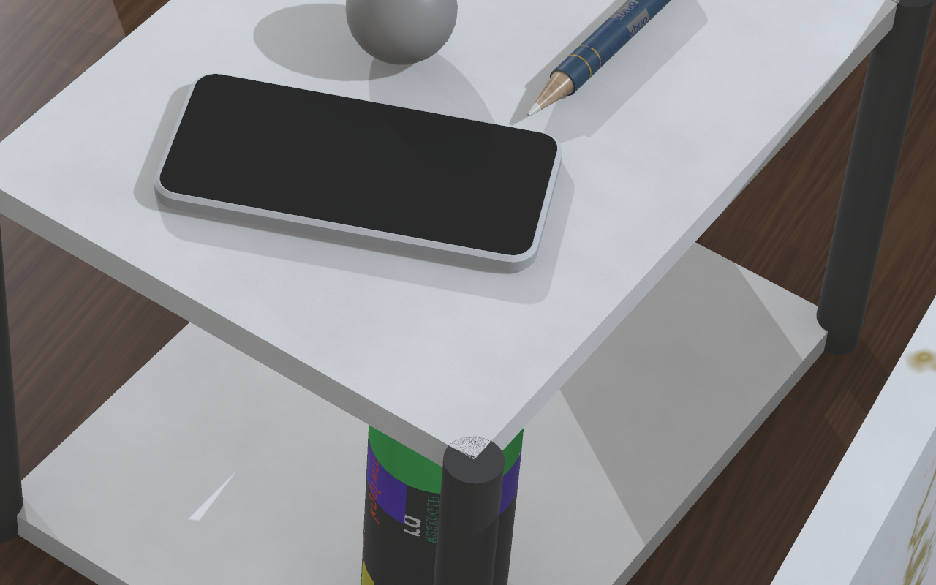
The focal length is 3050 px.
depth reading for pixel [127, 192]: 1119 millimetres
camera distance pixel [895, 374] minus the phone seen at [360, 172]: -182 millimetres
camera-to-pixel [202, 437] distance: 1296 millimetres
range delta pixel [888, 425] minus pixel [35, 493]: -345 millimetres
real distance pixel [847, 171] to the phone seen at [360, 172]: 265 millimetres
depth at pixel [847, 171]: 1294 millimetres
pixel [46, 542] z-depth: 1261 millimetres
